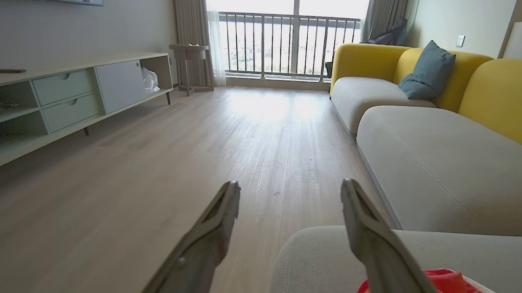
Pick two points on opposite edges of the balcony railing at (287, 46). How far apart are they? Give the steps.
Real size ≈ 73.5 cm
Edges: (286, 75), (290, 15)
Apparent size = √((290 - 286)² + (75 - 15)²) = 60 px
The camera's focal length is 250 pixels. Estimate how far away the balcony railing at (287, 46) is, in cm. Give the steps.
Distance = focal length × real size / apparent size = 250 × 73.5 / 60 = 306.2 cm
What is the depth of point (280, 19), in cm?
312.8
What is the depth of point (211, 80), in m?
3.083
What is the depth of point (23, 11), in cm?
137.3
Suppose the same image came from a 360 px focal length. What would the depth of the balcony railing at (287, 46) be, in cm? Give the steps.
Distance = focal length × real size / apparent size = 360 × 73.5 / 60 = 441.0 cm
